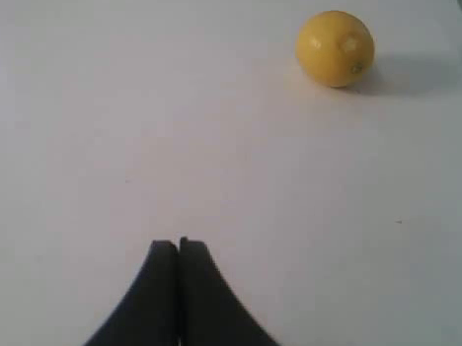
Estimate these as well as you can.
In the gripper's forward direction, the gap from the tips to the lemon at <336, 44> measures 0.280 m.
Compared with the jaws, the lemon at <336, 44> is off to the right.
